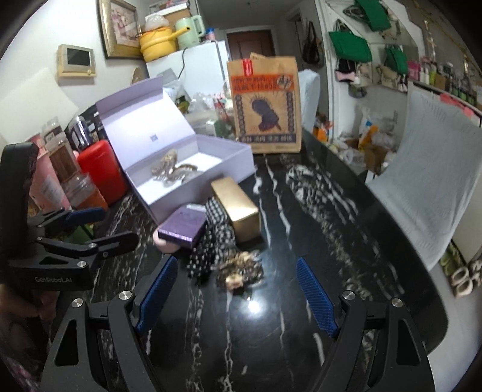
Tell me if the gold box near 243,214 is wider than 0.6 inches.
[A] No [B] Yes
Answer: [B] Yes
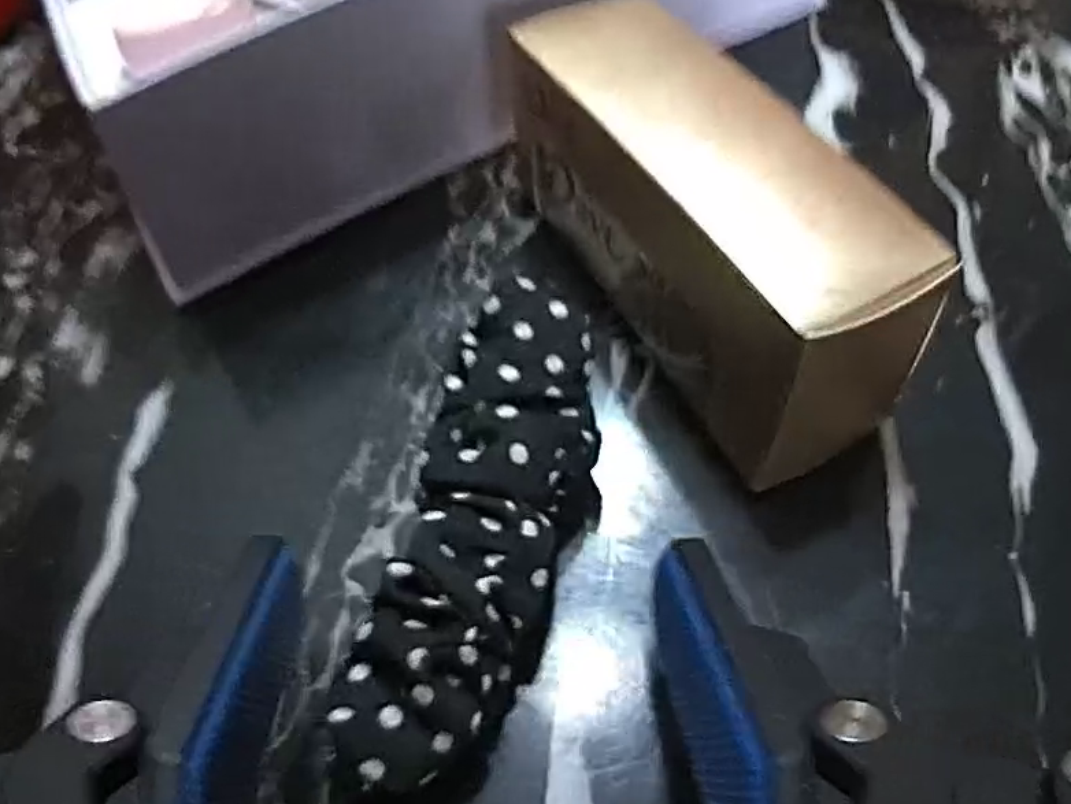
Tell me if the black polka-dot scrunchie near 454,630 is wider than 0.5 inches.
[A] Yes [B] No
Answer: [A] Yes
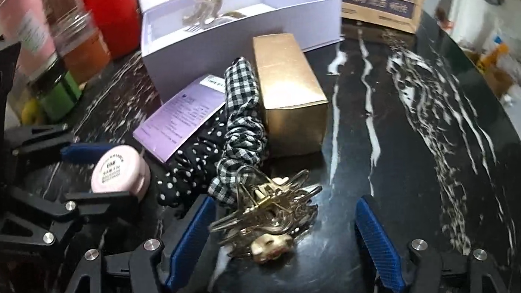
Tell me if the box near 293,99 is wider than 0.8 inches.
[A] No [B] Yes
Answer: [B] Yes
